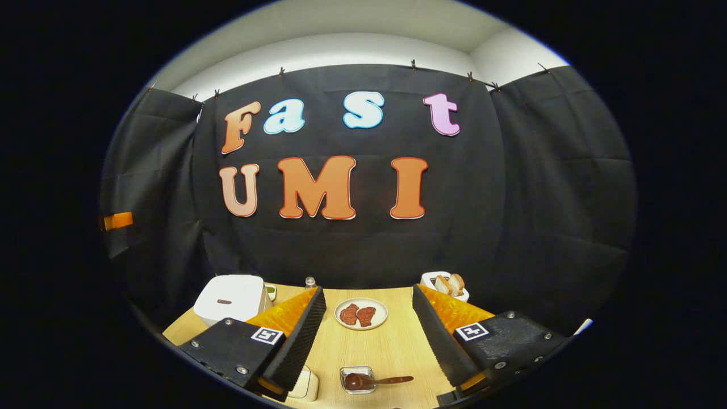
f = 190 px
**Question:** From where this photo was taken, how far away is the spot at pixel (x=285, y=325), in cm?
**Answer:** ~8.1 centimeters.

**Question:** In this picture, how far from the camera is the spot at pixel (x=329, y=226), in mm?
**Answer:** ~825 millimeters.

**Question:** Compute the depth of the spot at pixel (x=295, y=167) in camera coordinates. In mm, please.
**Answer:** ~780 millimeters.

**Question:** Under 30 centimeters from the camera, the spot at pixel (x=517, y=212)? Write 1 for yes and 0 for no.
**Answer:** 0

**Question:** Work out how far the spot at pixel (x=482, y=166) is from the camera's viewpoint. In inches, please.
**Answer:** ~31.3 inches.

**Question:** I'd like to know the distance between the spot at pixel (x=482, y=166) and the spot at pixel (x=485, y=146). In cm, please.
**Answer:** ~13.3 centimeters.

